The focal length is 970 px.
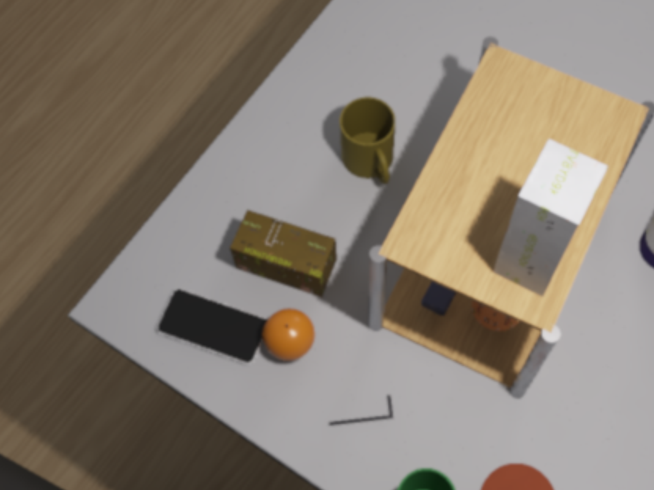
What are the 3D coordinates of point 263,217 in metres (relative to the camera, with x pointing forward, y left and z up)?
(1.358, 0.089, 0.038)

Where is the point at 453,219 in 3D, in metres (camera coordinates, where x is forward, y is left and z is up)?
(1.145, -0.150, 0.031)

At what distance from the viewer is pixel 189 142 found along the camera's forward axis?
7.800 feet

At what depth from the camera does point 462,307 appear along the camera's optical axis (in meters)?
1.371

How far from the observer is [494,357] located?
1341mm

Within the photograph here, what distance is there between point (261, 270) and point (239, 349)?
0.114 meters

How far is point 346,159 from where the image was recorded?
4.724ft

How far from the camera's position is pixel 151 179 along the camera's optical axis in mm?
2341

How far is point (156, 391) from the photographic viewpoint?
213.9cm

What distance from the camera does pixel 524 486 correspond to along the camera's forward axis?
4.187ft

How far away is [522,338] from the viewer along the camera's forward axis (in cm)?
135.0

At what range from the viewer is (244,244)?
4.407 ft

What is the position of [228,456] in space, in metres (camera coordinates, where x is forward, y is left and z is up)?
(2.079, 0.207, -0.447)
